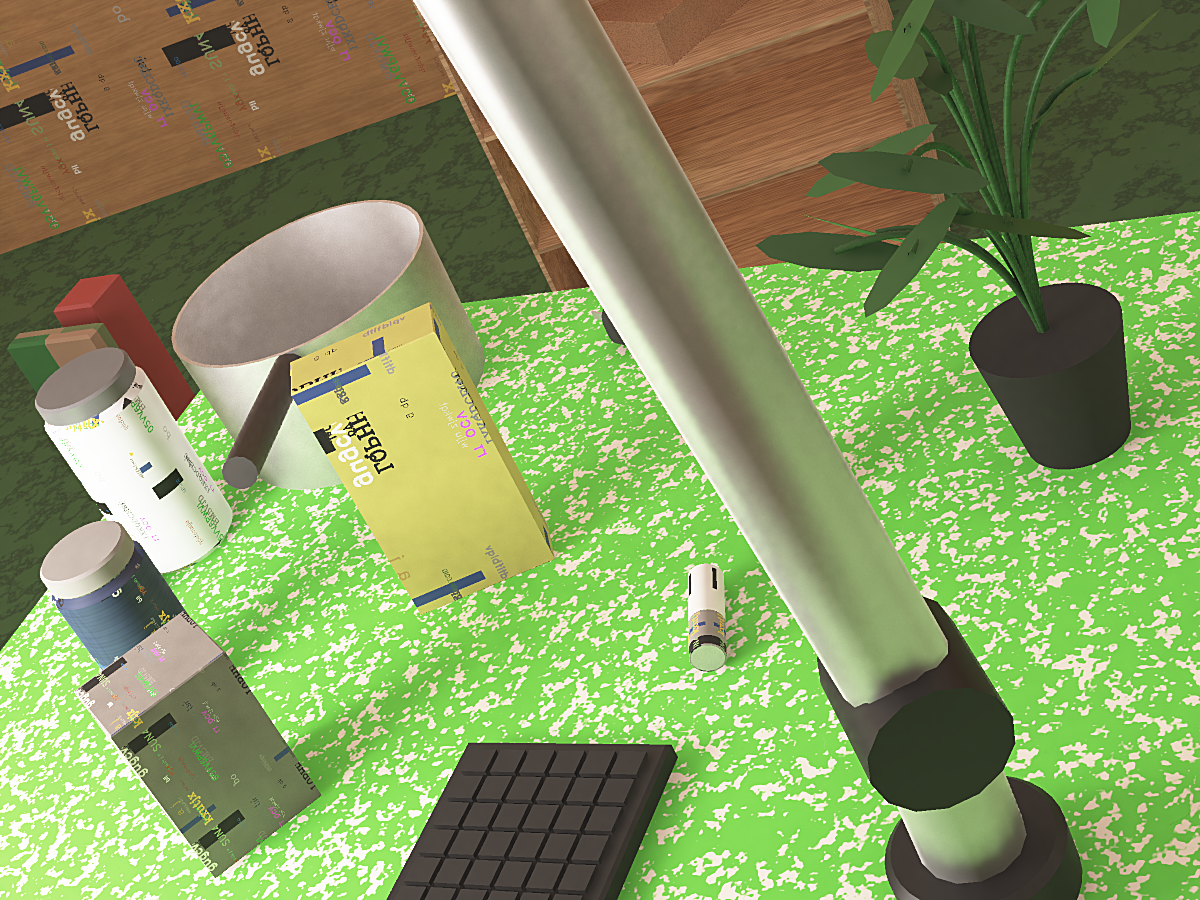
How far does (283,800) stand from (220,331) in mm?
476

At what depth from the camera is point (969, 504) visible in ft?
3.740

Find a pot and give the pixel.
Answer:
[298,307]

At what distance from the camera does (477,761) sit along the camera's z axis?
3.620 ft

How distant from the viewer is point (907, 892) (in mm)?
892

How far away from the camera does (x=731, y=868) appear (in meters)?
0.992

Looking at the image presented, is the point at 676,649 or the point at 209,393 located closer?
the point at 676,649

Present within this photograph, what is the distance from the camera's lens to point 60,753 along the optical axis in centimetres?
129.6

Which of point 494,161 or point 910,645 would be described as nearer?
point 910,645

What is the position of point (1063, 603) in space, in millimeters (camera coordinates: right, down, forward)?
(242, 80, 1048)

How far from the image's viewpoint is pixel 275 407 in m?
1.279

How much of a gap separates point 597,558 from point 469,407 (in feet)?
0.426

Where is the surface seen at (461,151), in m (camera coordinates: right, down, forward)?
(-0.240, -0.517, 3.472)

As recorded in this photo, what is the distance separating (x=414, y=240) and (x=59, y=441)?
305mm

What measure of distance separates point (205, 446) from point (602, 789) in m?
0.608

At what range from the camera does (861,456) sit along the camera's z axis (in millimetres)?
1214

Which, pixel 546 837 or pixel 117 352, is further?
pixel 117 352

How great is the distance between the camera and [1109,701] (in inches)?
38.68
